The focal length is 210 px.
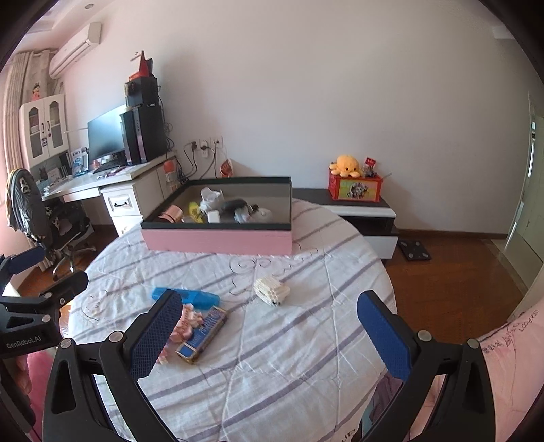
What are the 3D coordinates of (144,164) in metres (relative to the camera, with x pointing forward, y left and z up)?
(1.086, 0.762, 0.425)

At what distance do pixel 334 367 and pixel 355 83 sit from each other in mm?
1486

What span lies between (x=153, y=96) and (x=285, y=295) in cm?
148.8

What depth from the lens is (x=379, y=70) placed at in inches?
36.89

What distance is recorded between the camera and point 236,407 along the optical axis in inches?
5.64

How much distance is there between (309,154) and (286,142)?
0.17m

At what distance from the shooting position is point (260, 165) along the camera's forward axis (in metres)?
1.40

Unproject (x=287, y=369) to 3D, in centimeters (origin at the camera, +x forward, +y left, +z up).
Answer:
(18.0, -2.0, -13.9)

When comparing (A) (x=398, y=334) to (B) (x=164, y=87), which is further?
(B) (x=164, y=87)

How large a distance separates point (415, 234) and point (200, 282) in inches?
74.20

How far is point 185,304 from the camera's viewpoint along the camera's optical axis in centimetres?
24.3

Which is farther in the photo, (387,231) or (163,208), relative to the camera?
(387,231)

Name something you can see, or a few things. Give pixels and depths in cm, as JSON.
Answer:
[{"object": "low cabinet", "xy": [360, 213], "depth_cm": 111.6}, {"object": "pink pastel brick model", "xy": [187, 321], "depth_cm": 21.2}, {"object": "pink box", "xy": [217, 239], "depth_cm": 34.0}, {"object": "white brick model", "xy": [271, 289], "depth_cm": 24.9}, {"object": "small blue box", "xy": [203, 334], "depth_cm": 20.9}, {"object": "white desk", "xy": [113, 185], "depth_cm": 97.2}]

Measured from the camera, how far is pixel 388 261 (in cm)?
133.0

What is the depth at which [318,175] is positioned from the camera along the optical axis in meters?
1.40

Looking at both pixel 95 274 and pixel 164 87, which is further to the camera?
pixel 164 87

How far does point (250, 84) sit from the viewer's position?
1.10 meters

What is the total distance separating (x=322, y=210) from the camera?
466mm
